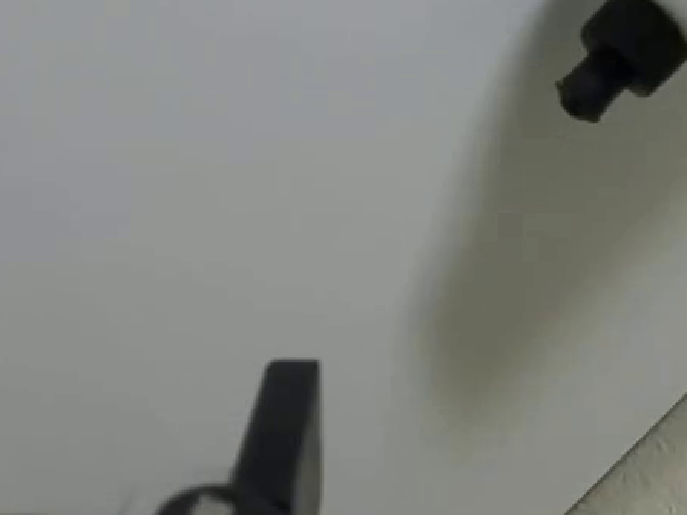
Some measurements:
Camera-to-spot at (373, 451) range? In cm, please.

about 38.8 cm

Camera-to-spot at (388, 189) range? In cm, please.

about 33.2 cm

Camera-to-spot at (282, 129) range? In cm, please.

about 30.4 cm

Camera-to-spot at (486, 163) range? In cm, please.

about 34.5 cm

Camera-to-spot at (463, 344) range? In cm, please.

about 38.3 cm

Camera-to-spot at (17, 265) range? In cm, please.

about 29.0 cm

